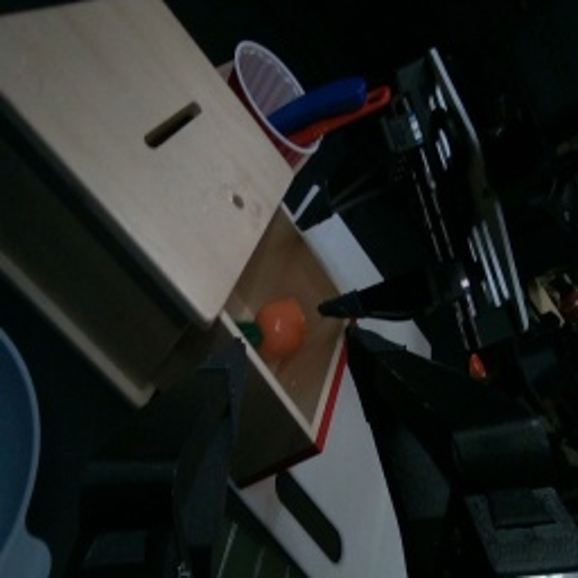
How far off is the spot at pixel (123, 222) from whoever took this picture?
16.8 cm

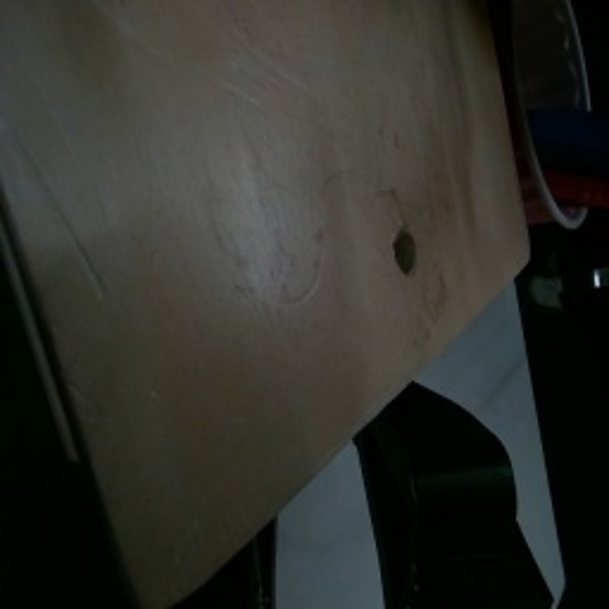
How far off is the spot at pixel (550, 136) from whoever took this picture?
18.7 cm

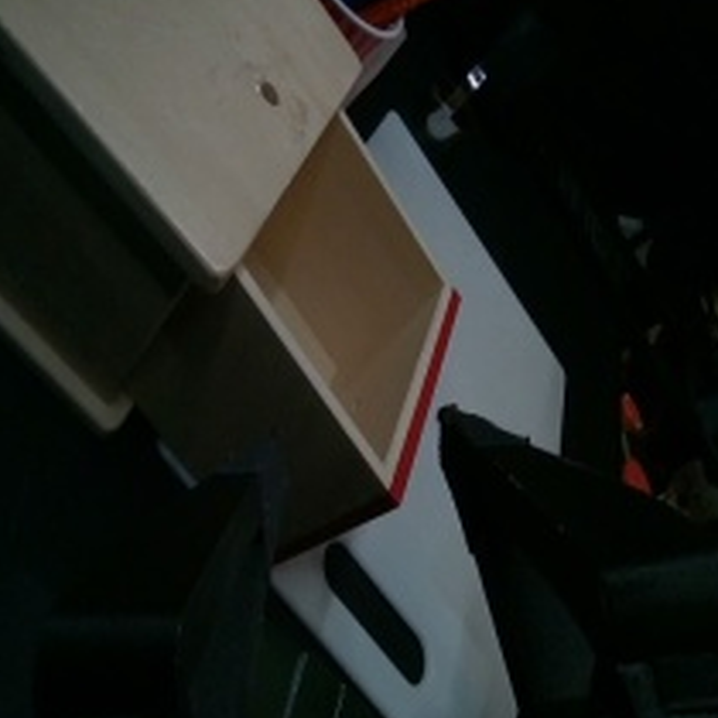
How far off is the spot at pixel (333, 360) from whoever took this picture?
33.8 cm

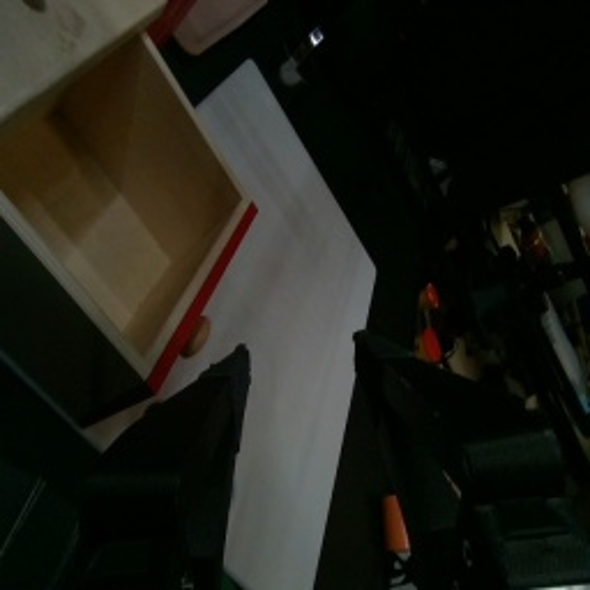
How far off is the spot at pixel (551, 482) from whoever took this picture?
7.1 cm

